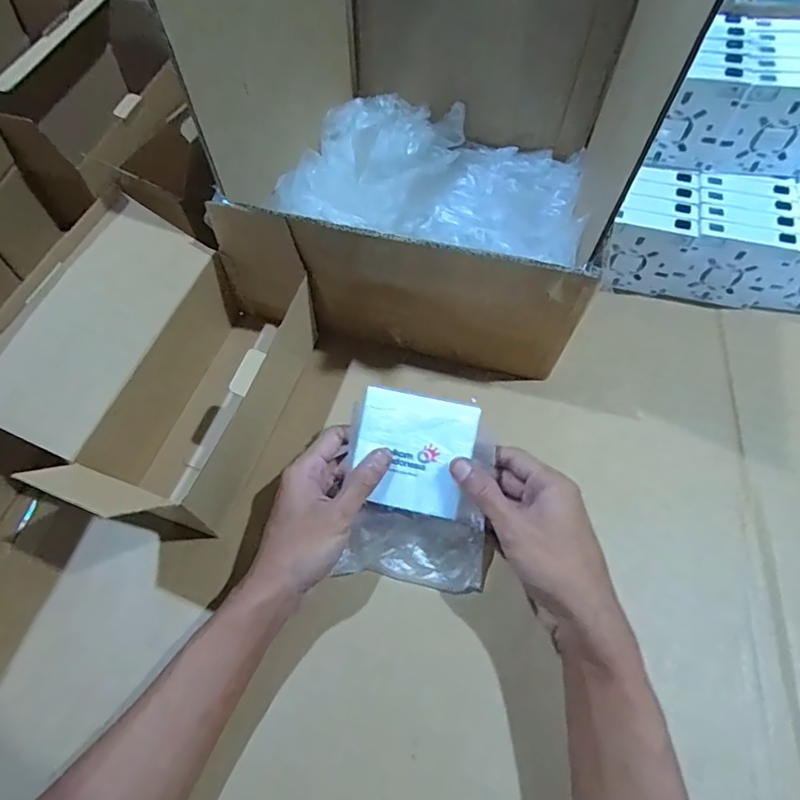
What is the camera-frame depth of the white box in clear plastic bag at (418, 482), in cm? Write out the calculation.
Edges: (413, 393), (414, 584)
Physical size across the line of sight ≈ 14.4 cm
Apparent size = √((414 − 413)² + (584 − 393)²) = 191 px
Focal length ≈ 520 px
Distance from the camera = focal length × physical size ÷ apparent size = 520 × 14.4 ÷ 191 = 39.2 cm
